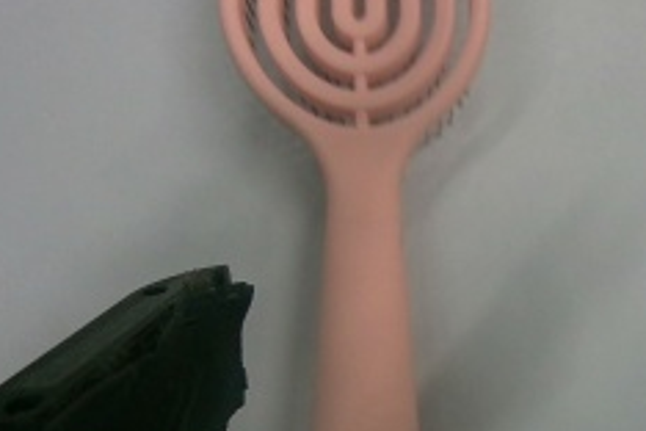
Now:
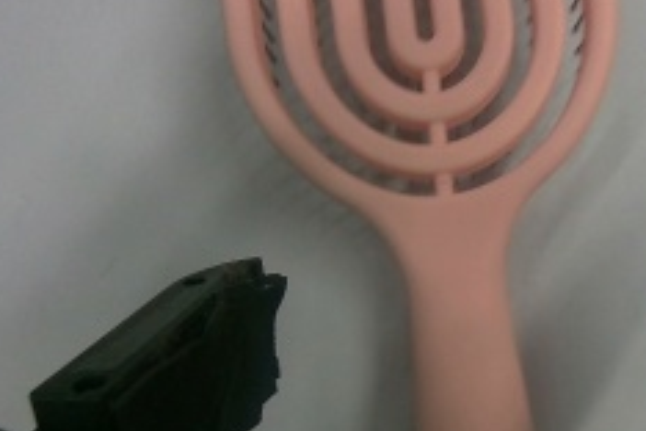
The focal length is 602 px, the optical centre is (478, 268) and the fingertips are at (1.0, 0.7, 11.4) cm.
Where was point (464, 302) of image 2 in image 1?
[366, 202]
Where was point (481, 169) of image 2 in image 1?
[391, 113]
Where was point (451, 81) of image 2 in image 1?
[373, 49]
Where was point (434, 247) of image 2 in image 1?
[349, 163]
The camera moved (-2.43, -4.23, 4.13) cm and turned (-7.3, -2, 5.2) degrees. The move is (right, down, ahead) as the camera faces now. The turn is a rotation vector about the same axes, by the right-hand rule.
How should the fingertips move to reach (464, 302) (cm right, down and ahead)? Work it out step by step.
Same point in image 1: (366, 202)
Lens distortion: small
With the camera's turn undone = (366, 202) rotated by (7.3, 2, -5.2) degrees = (376, 133)
Disparity in y = 133 − 302 = -169 px
Pixels from centre = 133 − 268 = -135 px
Depth = (focal length × move down − pixels from centre × move ahead) / disparity = (602 × (-4.23) − (-135) × 4.13) / (-169) = (-2546.46 − (-557.55)) / (-169) = -1988.91 / (-169) = 11.8 cm
Right of the camera = (x − centre x) × depth / focal length = (464 − 478) × 11.8 / 602 = -0.3 cm
Down from the camera = (y − centre y) × depth / focal length = (302 − 268) × 11.8 / 602 = 0.7 cm
Offset = (right, down, depth) − fingertips = (-0.3, 0.7, 11.8) − (1.0, 0.7, 11.4) = (-1.3, 0.0, 0.4) cm
Between the fingers? yes
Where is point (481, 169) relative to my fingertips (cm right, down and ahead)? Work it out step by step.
Same point in image 1: (391, 113)
Lens distortion: small
With the camera's turn undone = (391, 113) rotated by (7.3, 2, -5.2) degrees = (391, 37)
Disparity in y = 37 − 169 = -132 px
Pixels from centre = 37 − 268 = -231 px
Depth = (focal length × move down − pixels from centre × move ahead) / disparity = (602 × (-4.23) − (-231) × 4.13) / (-132) = (-2546.46 − (-954.03)) / (-132) = -1592.43 / (-132) = 12.1 cm
Right of the camera = (x − centre x) × depth / focal length = (481 − 478) × 12.1 / 602 = 0.1 cm
Down from the camera = (y − centre y) × depth / focal length = (169 − 268) × 12.1 / 602 = -2.0 cm
Offset = (right, down, depth) − fingertips = (0.1, -2.0, 12.1) − (1.0, 0.7, 11.4) = (-0.9, -2.7, 0.7) cm
Between the fingers? no
